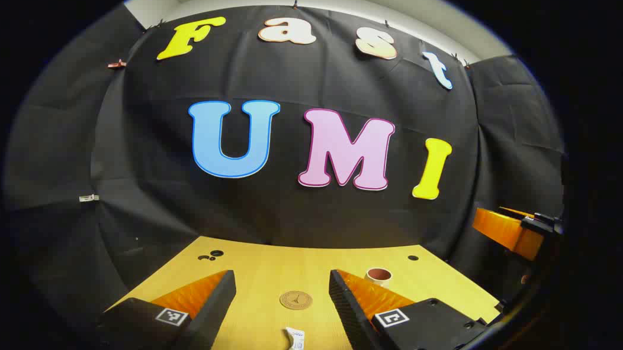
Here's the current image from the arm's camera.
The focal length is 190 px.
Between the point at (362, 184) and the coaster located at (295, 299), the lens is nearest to the coaster located at (295, 299).
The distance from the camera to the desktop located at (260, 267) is 547 millimetres.
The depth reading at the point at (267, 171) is 663 millimetres.
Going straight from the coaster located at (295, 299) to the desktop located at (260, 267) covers 195 millimetres.
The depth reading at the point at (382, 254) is 711 millimetres.
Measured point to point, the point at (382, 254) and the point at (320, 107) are 715 millimetres apart.
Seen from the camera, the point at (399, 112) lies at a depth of 676 millimetres.
